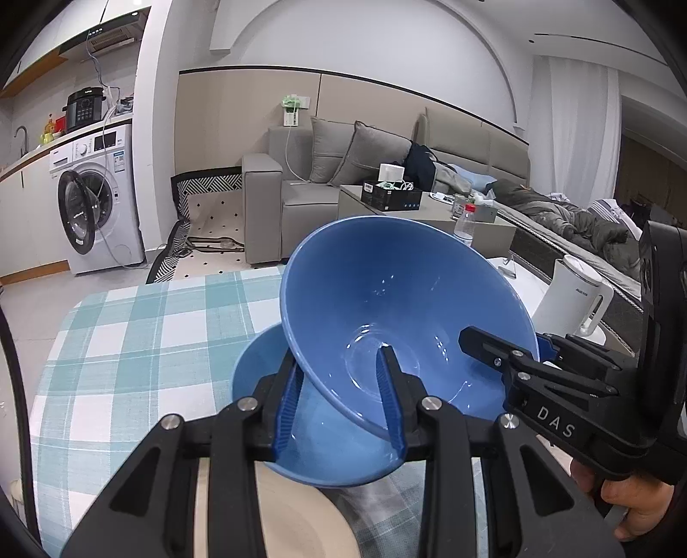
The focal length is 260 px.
The blue bowl at pixel [408, 309] is how far from the camera? Give it in centimeters. No need to be exact. Answer: 21
The sofa at pixel [344, 168] is how far from the camera? Give it in centimeters. No need to be exact. Answer: 149
The spot at [443, 388] is how far from the camera? Give it in centimeters. No need to be exact. Answer: 17
The spot at [149, 216] is how far from the camera? Give it in centimeters. No need to be exact. Answer: 116
The spot at [321, 65] is how far from the camera? Give it in centimeters. No need to be exact. Answer: 143
The spot at [287, 414] is how far from the camera? Give it in centimeters. No need to be exact. Answer: 8
What's the length of the vector from the sofa at pixel [344, 168] to the blue bowl at pixel [408, 309]? Give it in centimeters. No need to be exact. Answer: 147
depth of the spot at [511, 160]
Give it in centimeters. No need to be exact. Answer: 240
